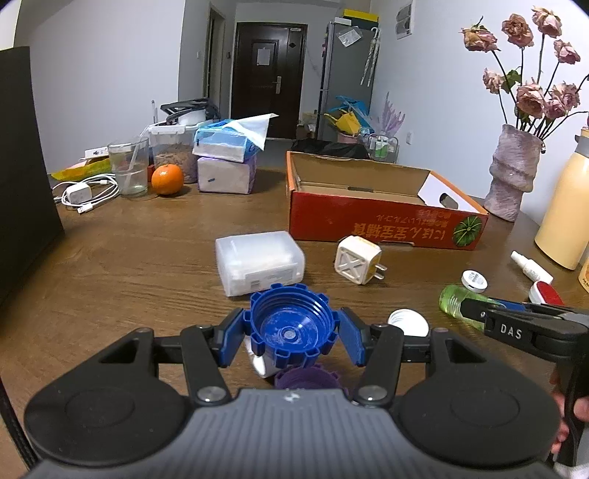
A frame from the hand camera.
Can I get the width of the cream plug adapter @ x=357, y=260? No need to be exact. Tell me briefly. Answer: That'd be about 2in.
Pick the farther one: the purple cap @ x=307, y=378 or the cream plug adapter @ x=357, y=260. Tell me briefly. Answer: It would be the cream plug adapter.
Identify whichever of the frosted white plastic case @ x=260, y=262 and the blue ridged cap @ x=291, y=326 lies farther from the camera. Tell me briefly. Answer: the frosted white plastic case
